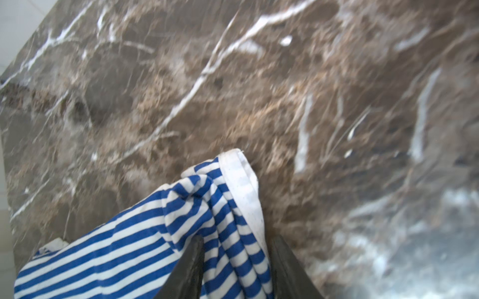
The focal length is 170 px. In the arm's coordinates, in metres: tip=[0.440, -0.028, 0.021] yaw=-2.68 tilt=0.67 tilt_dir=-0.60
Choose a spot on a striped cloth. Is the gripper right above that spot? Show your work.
Striped cloth: pixel (118, 263)
Where the gripper would land: (237, 243)
Error right in the image ≈ -0.074 m
Error up in the image ≈ -0.014 m
Image right, in the arm's axes = (cos(yaw), sin(yaw)) = (cos(-2.68), sin(-2.68)) = (-0.895, -0.445)
Image up, in the arm's axes = (-sin(yaw), cos(yaw)) = (0.445, -0.895)
Move = error right × image right + error up × image up = -0.074 × (-0.895, -0.445) + (-0.014) × (0.445, -0.895) = (0.060, 0.045) m
Target = tip + move = (0.440, -0.028) + (0.060, 0.045) = (0.500, 0.017) m
Distance to move = √(0.060² + 0.045²) = 0.075 m
Lined up (within 0.02 m)? 0.075 ≥ 0.02, so no
